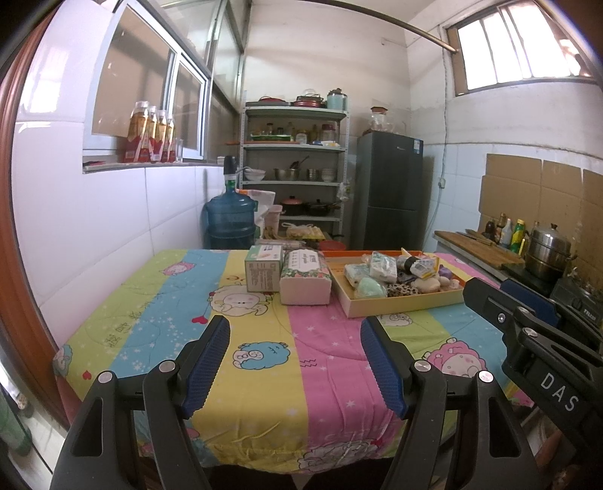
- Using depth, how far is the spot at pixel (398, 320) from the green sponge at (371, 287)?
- 7.4 cm
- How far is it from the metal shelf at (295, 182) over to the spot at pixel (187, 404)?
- 220.9 cm
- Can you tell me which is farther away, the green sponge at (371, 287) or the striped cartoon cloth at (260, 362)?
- the green sponge
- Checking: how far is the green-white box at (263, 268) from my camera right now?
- 41.9 cm
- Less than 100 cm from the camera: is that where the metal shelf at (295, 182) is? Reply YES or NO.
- NO
